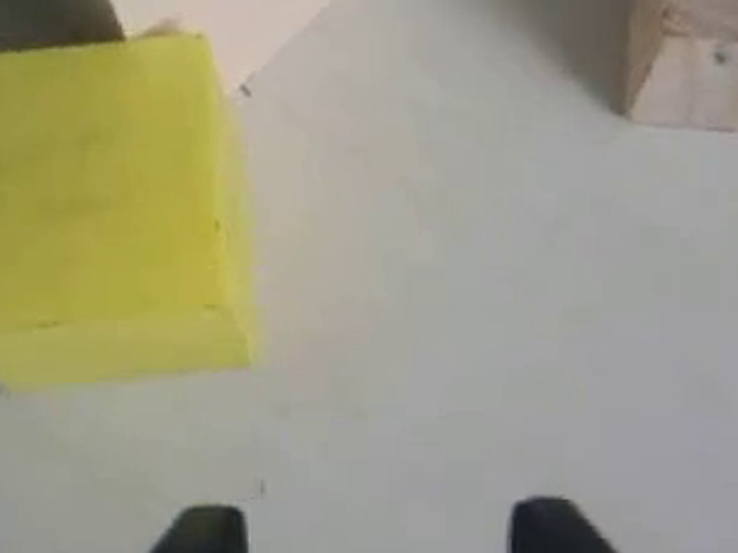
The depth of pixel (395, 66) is 31 cm.
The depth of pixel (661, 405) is 28 cm.
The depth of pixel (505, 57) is 31 cm.
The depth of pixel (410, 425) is 28 cm.
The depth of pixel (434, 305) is 29 cm.
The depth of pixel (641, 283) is 29 cm.
